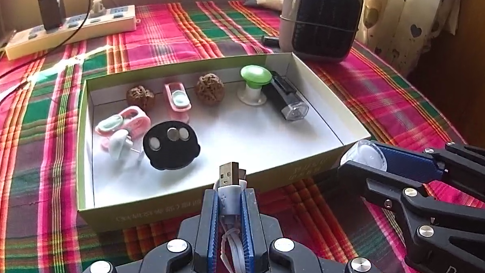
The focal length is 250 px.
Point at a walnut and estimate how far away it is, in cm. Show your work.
Location: (210, 90)
Endpoints: (203, 76), (216, 103)
Apparent size = √((216 − 203)² + (103 − 76)²) = 30 px
Real size ≈ 3.0 cm
Depth = focal length × real size ÷ apparent size = 250 × 3.0 ÷ 30 = 25.0 cm
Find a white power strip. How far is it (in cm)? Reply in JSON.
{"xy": [26, 42], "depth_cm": 30.1}
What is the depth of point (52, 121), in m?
0.219
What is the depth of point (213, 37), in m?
0.378
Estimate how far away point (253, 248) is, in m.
0.076
